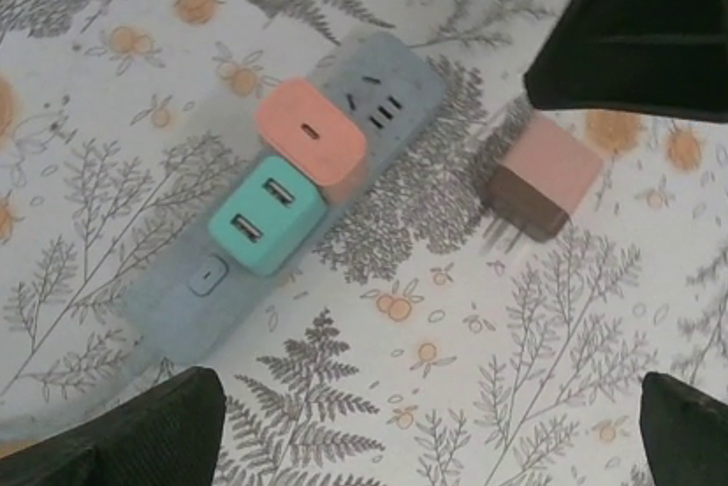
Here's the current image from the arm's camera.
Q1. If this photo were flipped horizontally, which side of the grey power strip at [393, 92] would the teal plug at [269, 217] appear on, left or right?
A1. Right

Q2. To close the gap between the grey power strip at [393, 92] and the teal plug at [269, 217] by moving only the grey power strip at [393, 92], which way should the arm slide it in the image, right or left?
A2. Left

